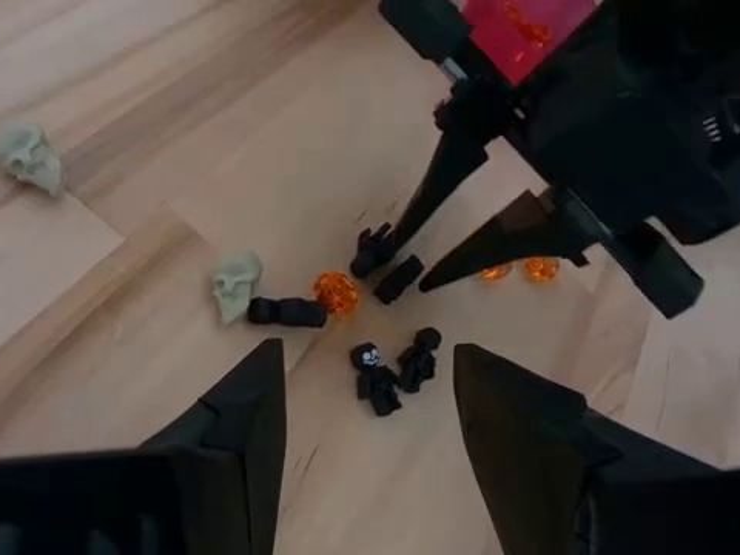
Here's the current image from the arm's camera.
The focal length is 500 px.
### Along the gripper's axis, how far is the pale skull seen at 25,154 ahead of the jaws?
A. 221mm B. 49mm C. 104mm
C

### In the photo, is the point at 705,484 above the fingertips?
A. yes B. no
B

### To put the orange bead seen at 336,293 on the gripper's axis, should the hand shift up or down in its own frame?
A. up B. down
B

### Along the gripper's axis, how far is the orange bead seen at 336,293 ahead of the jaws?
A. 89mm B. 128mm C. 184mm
B

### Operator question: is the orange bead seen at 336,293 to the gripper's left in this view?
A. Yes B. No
A

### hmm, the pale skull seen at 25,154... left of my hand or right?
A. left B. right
A

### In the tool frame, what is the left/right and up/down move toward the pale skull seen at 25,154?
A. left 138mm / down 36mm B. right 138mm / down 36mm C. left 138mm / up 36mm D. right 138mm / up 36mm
C

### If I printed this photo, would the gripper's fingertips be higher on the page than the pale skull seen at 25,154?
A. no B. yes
A

